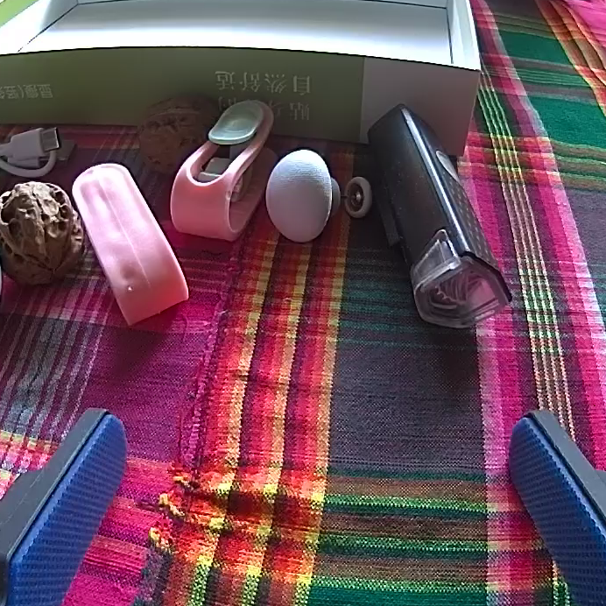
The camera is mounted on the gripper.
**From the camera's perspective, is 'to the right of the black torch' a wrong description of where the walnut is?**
yes

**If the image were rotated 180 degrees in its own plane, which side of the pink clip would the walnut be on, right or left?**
right

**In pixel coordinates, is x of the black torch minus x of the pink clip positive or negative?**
positive

